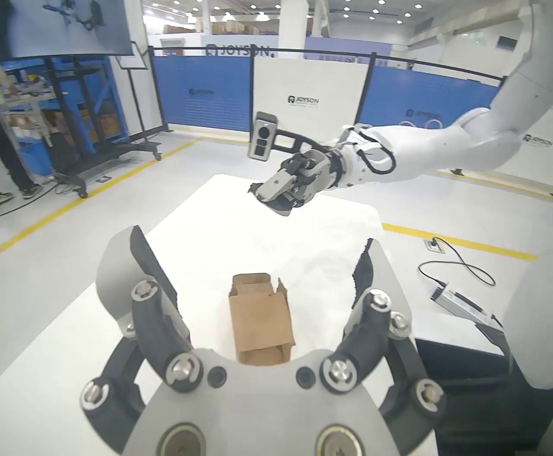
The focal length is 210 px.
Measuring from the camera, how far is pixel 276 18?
11.254 ft

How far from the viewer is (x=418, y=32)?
311.9 cm

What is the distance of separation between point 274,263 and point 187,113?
3.594m

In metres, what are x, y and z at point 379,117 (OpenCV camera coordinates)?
(1.460, -1.454, 2.542)

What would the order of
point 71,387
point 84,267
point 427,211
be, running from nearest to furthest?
point 71,387
point 84,267
point 427,211

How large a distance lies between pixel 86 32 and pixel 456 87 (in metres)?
3.722

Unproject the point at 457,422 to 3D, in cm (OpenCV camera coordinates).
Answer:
(50.7, 49.8, 46.7)

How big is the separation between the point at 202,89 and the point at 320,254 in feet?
11.061

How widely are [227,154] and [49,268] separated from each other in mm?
2141

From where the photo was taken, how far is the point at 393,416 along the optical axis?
5.6 cm

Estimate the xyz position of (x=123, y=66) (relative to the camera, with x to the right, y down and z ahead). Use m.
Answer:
(-1.517, -1.782, 2.070)

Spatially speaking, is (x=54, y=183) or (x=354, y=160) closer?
(x=354, y=160)

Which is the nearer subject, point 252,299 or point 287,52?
point 252,299

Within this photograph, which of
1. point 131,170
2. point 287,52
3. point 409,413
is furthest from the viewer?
point 287,52

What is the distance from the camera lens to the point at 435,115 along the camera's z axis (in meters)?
2.344

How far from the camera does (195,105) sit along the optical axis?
3.095 metres

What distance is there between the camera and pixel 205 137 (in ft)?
10.667

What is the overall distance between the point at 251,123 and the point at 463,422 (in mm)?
3421

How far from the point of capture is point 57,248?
1241 mm

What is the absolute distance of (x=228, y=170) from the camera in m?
2.309

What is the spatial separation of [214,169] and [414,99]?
2.496 m

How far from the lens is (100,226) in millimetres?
1445

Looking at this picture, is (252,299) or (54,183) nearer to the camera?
(252,299)
